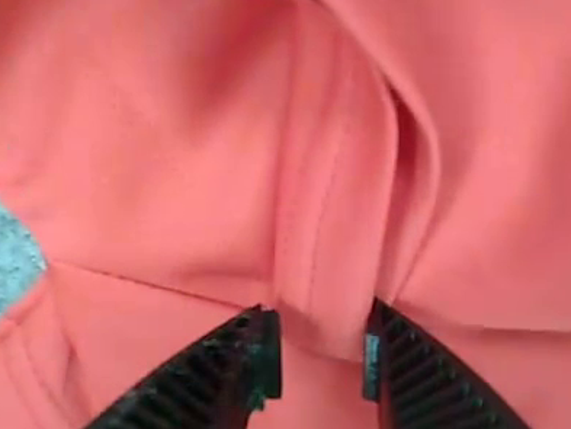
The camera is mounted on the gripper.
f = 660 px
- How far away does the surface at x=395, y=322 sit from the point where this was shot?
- Approx. 12.0 cm
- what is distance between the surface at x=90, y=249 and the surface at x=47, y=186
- Approx. 1.4 cm
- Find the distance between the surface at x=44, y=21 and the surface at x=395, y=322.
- Approx. 8.0 cm
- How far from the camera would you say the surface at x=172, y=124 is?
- Approx. 11.9 cm
